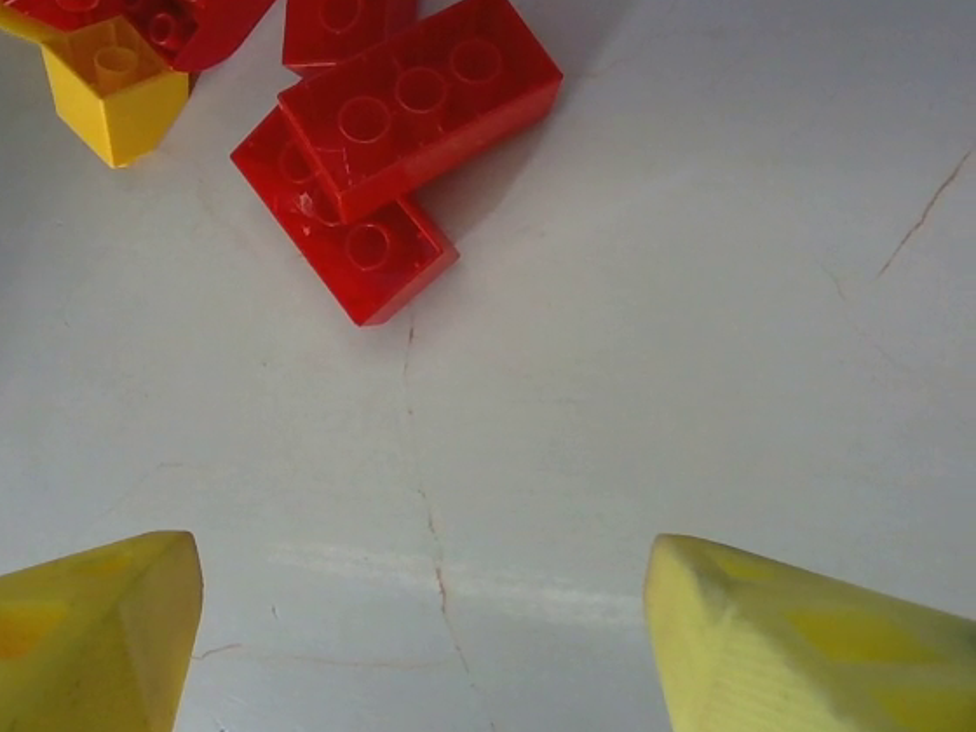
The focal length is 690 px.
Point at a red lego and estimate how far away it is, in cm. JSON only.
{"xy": [415, 105], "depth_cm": 17.2}
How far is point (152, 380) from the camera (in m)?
0.237
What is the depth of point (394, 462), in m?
0.208
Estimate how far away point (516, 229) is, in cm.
19.3
